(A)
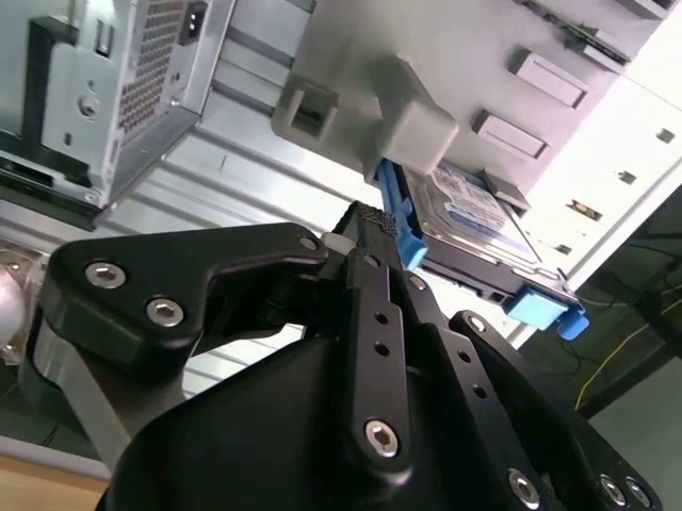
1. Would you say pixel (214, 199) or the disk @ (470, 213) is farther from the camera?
pixel (214, 199)
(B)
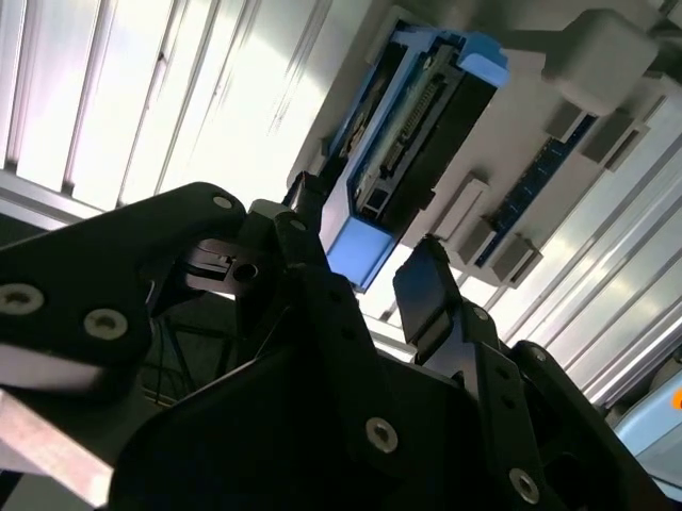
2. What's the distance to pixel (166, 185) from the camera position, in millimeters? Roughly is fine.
323
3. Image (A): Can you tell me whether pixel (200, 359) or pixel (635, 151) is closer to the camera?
pixel (635, 151)
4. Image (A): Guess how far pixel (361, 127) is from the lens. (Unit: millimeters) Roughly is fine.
330
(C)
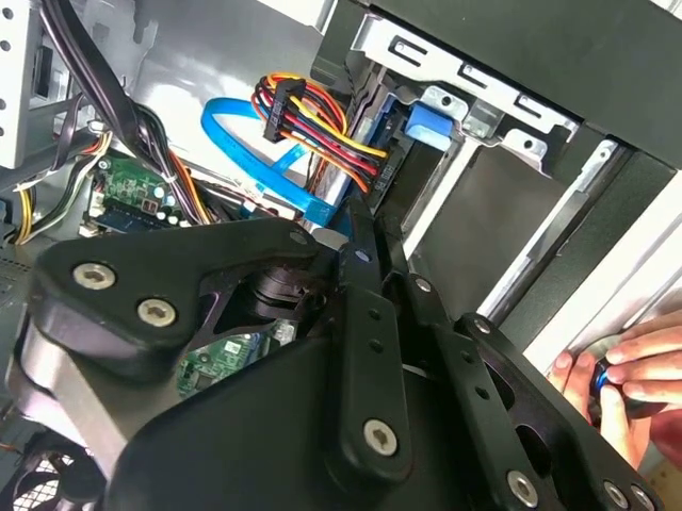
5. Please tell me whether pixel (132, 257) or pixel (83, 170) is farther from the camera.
pixel (83, 170)
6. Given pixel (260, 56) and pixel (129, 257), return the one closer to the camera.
pixel (129, 257)
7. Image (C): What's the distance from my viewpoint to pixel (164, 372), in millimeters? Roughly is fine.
68
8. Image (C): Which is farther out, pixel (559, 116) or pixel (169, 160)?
pixel (169, 160)
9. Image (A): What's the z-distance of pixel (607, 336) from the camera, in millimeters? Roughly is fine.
1549
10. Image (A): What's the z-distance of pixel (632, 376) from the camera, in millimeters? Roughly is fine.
1655
